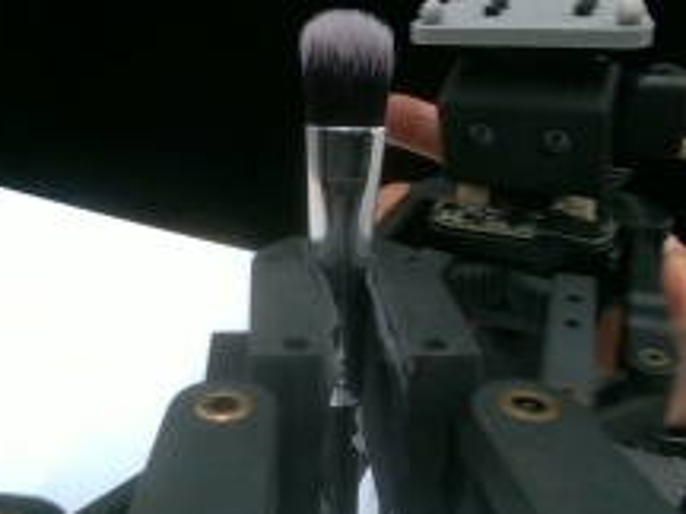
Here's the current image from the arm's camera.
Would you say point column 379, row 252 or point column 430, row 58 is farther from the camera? point column 430, row 58
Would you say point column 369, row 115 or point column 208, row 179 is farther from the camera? point column 208, row 179
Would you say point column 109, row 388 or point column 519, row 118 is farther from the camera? point column 109, row 388
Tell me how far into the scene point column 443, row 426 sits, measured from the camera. 7.9 cm
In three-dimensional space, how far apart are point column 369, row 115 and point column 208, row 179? 117.0 cm
